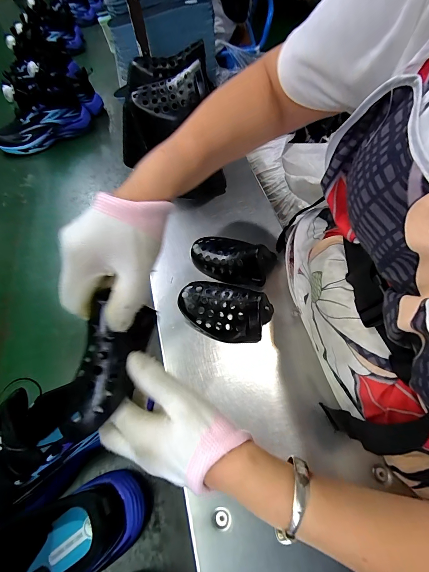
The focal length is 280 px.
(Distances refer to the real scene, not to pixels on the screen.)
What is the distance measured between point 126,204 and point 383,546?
0.287 m

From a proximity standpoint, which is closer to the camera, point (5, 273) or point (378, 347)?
point (378, 347)

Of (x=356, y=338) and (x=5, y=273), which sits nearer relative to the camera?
(x=356, y=338)

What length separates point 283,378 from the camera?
36.9cm

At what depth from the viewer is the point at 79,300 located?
21.6cm

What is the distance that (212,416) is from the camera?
9.05 inches

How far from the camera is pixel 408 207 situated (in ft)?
0.572

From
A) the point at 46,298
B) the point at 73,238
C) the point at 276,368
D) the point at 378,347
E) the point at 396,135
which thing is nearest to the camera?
the point at 396,135

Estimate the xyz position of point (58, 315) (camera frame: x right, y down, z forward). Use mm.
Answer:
(-257, 47, 461)

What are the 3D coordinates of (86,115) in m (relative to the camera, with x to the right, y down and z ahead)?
(-0.320, -0.427, 0.682)

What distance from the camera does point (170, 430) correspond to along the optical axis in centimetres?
22.3

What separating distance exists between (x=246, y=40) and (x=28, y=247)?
1.379 meters

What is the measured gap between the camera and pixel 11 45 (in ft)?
2.317

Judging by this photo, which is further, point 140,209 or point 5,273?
point 5,273

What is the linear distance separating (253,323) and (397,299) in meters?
0.191

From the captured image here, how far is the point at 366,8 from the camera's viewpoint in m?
0.192

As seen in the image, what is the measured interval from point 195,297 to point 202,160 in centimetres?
19.6

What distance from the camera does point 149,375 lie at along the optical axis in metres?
0.237

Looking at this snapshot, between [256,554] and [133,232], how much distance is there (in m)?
0.329

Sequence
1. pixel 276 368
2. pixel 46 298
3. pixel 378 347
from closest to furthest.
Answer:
pixel 378 347 → pixel 276 368 → pixel 46 298

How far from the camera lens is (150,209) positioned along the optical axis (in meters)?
0.214

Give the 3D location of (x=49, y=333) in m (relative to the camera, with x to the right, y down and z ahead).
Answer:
(-0.264, 0.074, 0.448)

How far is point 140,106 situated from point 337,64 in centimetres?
28.1
